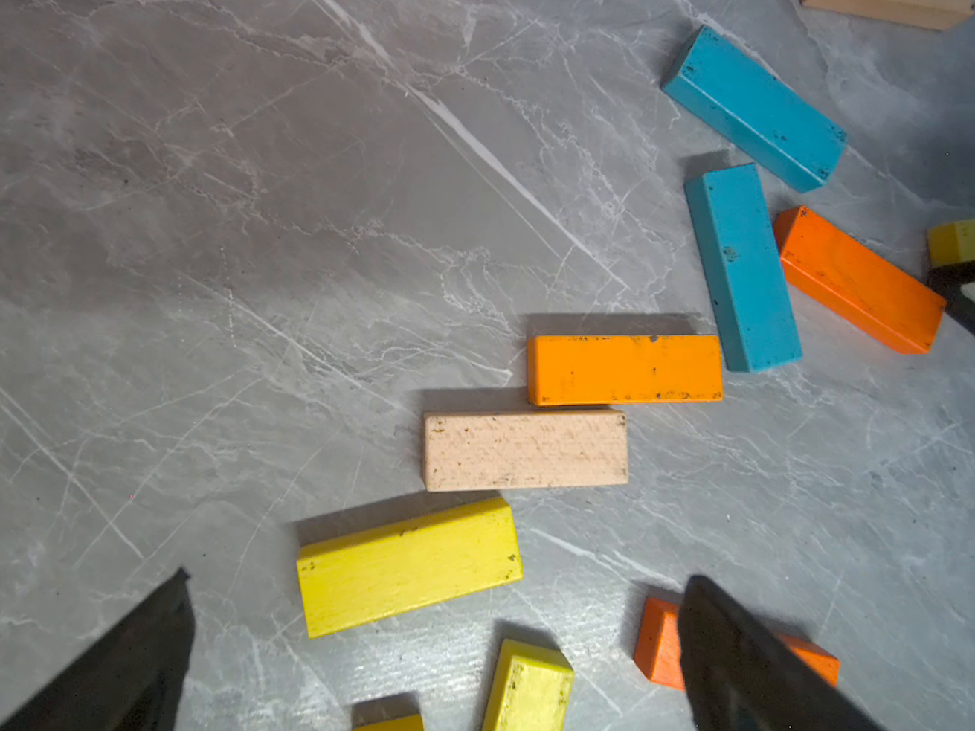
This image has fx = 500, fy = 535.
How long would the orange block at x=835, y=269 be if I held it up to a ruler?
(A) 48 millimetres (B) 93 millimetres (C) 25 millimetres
B
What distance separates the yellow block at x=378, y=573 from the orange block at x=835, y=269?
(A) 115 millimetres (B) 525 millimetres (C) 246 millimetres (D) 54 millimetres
C
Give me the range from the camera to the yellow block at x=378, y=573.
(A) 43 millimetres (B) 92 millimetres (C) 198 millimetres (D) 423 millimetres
C
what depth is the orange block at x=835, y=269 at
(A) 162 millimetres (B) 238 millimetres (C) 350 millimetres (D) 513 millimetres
B
